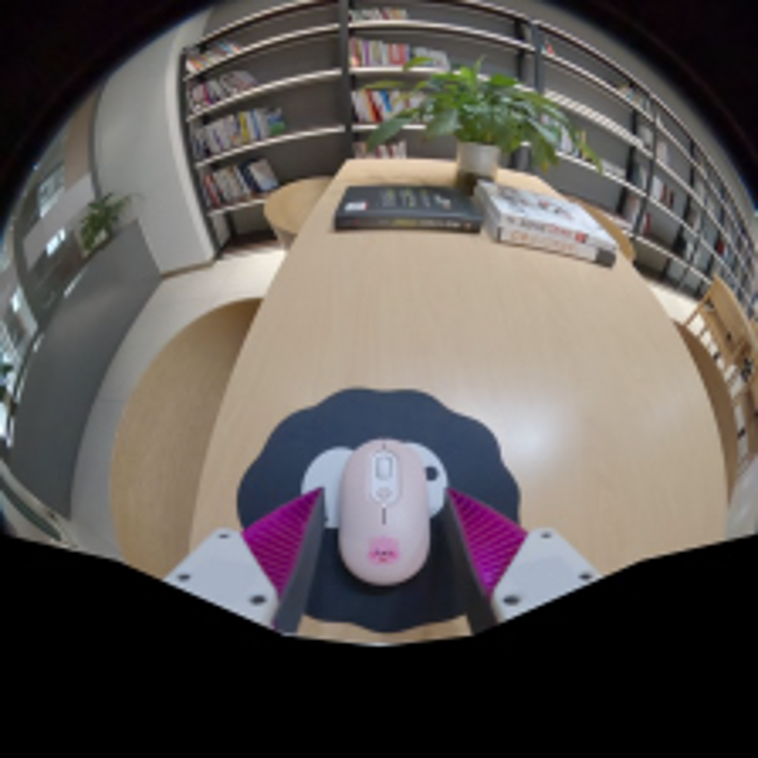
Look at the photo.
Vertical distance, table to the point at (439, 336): 0.0 centimeters
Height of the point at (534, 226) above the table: 3.9 centimeters
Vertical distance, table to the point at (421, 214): 2.9 centimeters
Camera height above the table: 22.1 centimeters
